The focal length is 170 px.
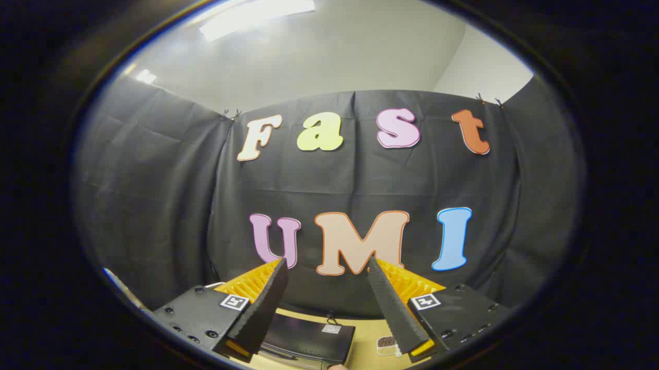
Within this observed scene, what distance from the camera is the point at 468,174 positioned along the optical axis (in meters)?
0.528

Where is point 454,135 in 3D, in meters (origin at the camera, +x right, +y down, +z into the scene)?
(0.550, -0.263, 0.576)

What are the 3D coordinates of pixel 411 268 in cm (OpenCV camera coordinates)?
(31.2, 36.4, 52.2)

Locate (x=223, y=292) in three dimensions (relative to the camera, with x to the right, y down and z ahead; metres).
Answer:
(-0.063, 0.071, 0.065)

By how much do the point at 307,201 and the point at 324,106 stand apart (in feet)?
1.813

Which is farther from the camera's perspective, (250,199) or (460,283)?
(250,199)

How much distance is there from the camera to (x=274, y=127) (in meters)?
0.844

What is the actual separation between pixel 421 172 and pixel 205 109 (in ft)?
4.359

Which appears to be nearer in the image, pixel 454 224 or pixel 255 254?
pixel 454 224

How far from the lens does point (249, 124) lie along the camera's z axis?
0.918 meters

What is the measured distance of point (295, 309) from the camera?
60.2 centimetres

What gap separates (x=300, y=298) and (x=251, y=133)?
104.6cm

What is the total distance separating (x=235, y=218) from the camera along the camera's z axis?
779 mm

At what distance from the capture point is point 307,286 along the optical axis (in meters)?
0.616

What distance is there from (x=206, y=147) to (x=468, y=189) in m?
1.386

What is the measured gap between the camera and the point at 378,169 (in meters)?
0.640

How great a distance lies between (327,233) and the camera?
24.65 inches

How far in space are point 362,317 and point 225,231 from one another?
84.9 cm

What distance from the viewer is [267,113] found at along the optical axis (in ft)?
2.948

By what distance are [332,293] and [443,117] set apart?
1035mm

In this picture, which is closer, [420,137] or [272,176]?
[420,137]
